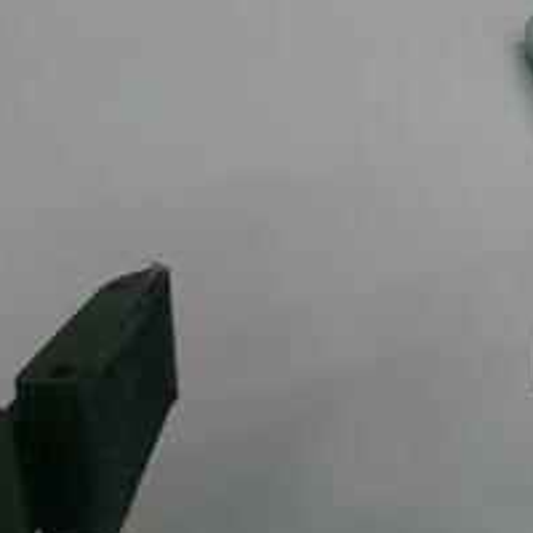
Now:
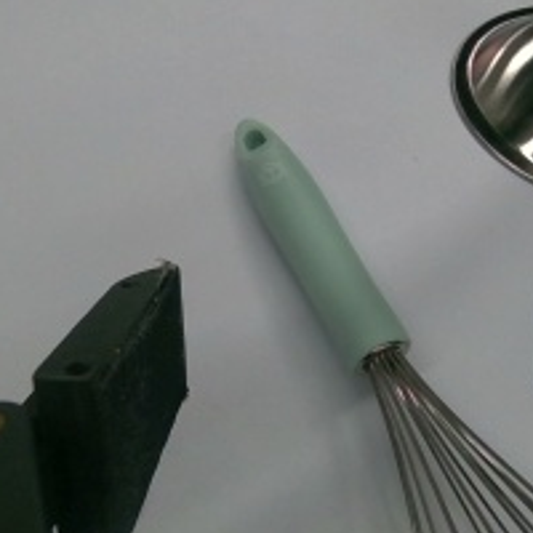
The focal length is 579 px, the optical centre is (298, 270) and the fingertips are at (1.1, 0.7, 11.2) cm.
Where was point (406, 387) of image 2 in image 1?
out of view
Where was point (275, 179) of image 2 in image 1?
out of view
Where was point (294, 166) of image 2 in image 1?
out of view
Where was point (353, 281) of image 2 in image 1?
out of view
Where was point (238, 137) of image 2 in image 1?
[531, 27]
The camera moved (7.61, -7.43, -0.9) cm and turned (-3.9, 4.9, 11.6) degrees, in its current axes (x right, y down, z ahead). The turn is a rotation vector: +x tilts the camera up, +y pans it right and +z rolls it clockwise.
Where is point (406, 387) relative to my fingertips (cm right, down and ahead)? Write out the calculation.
Match in image 1: out of view, so can't triangulate
Depth by eye ≈ 18.0 cm
Right of the camera = (x - centre x) · depth / focal length = (406 - 298) · 18.0 / 579 = 3.4 cm
Down from the camera = (y - centre y) · depth / focal length = (387 - 270) · 18.0 / 579 = 3.6 cm
Offset = (right, down, depth) - fingertips = (3.4, 3.6, 18.0) - (1.1, 0.7, 11.2) = (2.3, 2.9, 6.8) cm
Between the fingers? no
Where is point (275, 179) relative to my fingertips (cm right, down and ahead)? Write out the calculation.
Match in image 1: out of view, so can't triangulate
Depth by eye ≈ 21.8 cm
Right of the camera = (x - centre x) · depth / focal length = (275 - 298) · 21.8 / 579 = -0.9 cm
Down from the camera = (y - centre y) · depth / focal length = (179 - 270) · 21.8 / 579 = -3.4 cm
Offset = (right, down, depth) - fingertips = (-0.9, -3.4, 21.8) - (1.1, 0.7, 11.2) = (-2.0, -4.1, 10.6) cm
Between the fingers? no
